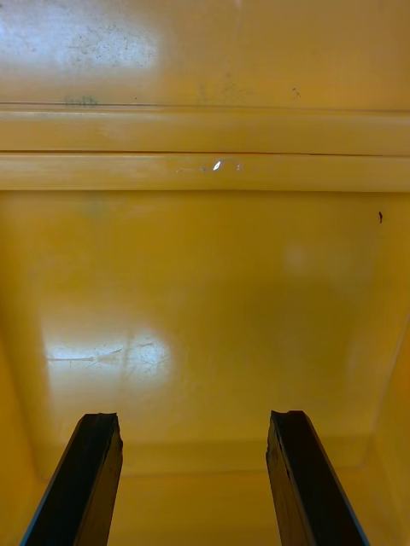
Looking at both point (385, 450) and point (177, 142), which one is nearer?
point (177, 142)

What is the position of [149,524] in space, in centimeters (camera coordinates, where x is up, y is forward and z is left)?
(-22.0, 28.0, 4.0)

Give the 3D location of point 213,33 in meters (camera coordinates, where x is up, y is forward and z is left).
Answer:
(0.122, 0.175, -0.009)

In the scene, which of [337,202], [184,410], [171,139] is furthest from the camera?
[184,410]

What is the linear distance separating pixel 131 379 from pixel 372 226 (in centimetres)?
20.7

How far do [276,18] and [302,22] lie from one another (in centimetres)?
1.4

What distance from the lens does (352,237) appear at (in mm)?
224

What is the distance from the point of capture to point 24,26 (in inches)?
6.71

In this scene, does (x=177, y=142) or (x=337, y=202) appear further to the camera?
(x=337, y=202)

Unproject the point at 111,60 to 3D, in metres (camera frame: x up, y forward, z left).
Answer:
(0.110, 0.178, 0.046)

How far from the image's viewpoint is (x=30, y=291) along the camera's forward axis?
228 mm

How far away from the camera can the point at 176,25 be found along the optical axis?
17.3cm

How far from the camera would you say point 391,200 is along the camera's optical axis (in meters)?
0.215

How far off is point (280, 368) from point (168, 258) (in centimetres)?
12.8

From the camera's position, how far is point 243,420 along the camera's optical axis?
0.285m

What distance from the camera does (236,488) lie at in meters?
0.303

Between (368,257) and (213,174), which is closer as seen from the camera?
(213,174)

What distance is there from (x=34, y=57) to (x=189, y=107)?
85 mm

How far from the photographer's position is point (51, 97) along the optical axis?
18.3 cm

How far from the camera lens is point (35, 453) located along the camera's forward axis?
0.950ft

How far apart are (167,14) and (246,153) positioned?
0.320 feet

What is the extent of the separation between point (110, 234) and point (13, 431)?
183 millimetres

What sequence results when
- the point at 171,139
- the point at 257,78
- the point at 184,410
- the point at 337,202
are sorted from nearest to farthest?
the point at 171,139 < the point at 257,78 < the point at 337,202 < the point at 184,410
